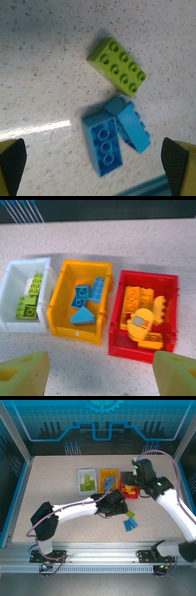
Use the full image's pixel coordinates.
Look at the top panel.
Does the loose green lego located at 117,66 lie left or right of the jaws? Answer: Hmm, right.
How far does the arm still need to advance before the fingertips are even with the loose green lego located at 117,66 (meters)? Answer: 0.106 meters ahead.
